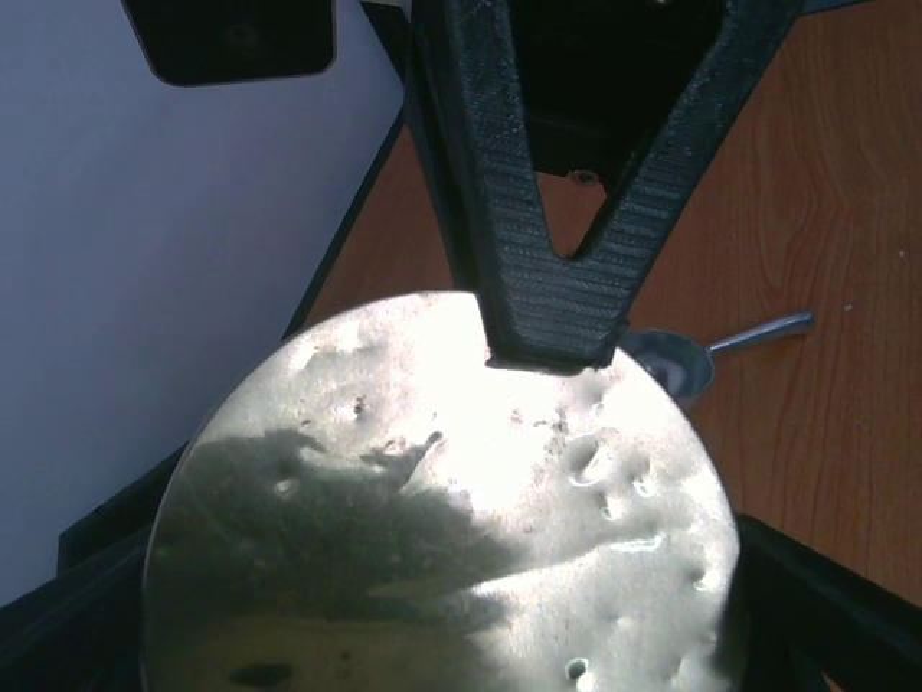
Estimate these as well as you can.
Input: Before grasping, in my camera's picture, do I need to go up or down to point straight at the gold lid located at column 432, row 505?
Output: Up.
